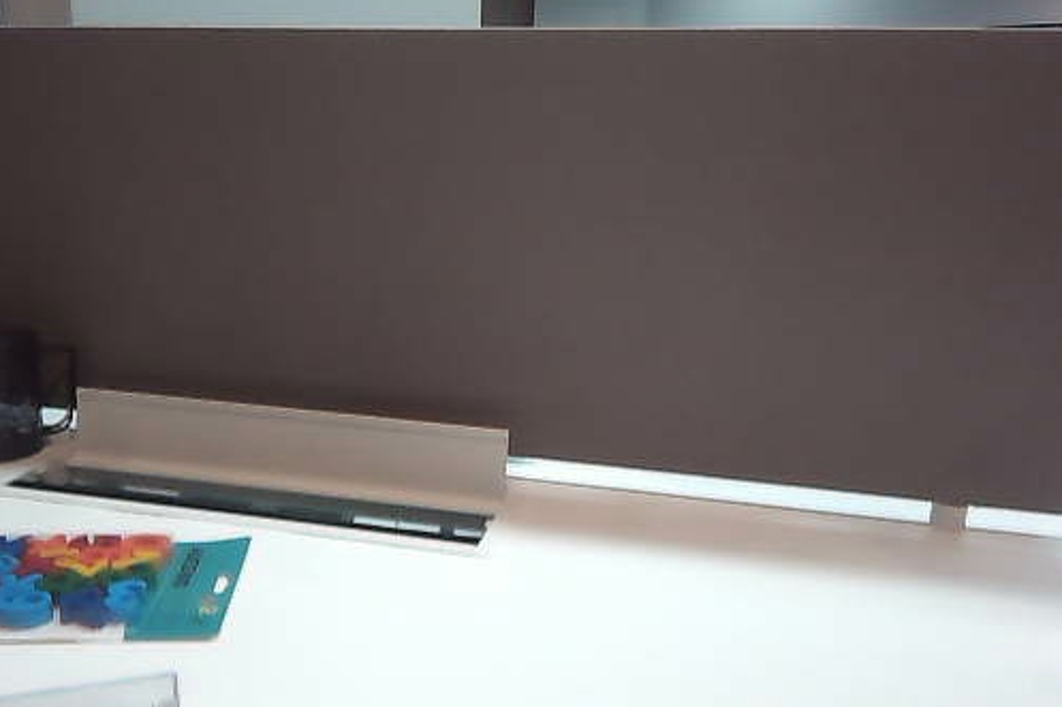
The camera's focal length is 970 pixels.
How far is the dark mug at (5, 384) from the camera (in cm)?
80.7
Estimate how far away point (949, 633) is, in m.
0.556
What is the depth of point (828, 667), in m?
0.517
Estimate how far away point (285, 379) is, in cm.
79.9
